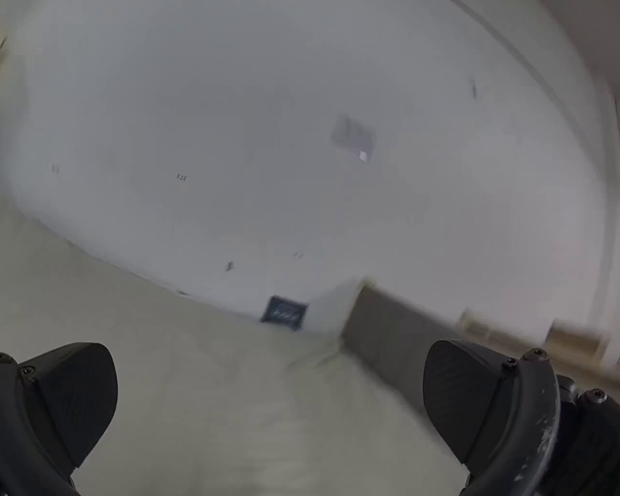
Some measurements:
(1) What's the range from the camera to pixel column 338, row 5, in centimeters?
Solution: I'd estimate 113 cm.
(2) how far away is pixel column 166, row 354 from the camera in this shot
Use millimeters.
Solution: The depth is 569 mm.
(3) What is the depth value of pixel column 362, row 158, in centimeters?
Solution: It's about 127 cm away.
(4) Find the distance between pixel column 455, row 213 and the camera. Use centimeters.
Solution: Looks like 146 cm.
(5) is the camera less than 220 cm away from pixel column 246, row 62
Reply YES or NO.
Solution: YES.
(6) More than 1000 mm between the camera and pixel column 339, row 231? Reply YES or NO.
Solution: YES.
